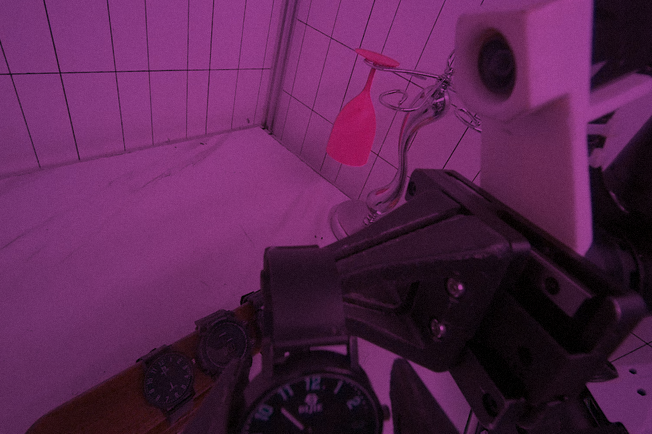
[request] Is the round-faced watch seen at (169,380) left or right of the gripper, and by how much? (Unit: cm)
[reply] Left: 11.7 cm
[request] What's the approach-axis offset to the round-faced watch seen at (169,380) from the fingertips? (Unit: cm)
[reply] 9.3 cm
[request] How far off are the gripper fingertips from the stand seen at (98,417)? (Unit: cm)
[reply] 22.2 cm
